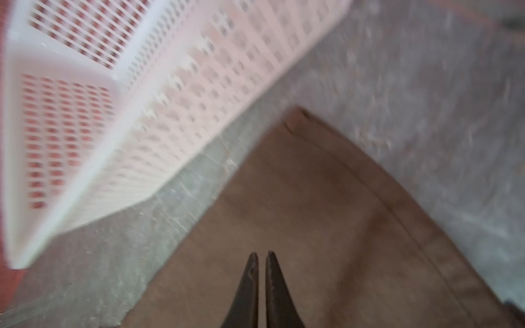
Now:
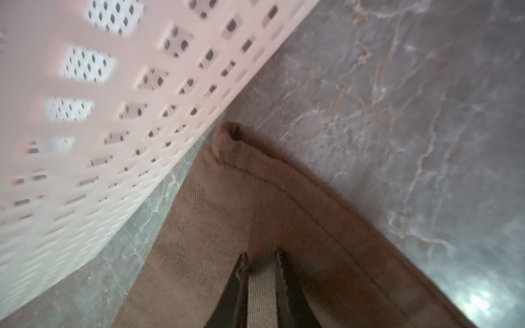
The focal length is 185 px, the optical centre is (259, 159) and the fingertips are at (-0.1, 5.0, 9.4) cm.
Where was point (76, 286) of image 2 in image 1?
[128, 221]
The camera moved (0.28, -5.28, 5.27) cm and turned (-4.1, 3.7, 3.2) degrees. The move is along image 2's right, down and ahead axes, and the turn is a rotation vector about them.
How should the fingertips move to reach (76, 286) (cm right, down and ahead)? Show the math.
Same point in image 1: (128, 221)
Lens distortion: small
Corrected for the turn = (128, 221) rotated by (4.1, -3.7, -3.2) degrees = (116, 217)
Disparity in y = 217 - 286 = -69 px
Pixels from centre = 217 - 159 = 58 px
Depth = (focal length * move down - pixels from centre * move ahead) / disparity = (185 * (-5.28) - 58 * 5.27) / (-69) = (-976.8 - 305.66) / (-69) = -1282.46 / (-69) = 18.6 cm
Right of the camera ~ -18.5 cm
Down from the camera ~ 12.0 cm
Offset = (right, down, depth) - fingertips = (-18.5, 12.0, 18.6) - (-0.1, 5.0, 9.4) = (-18.4, 7.0, 9.2) cm
Would closing now pinch that exact spot? no
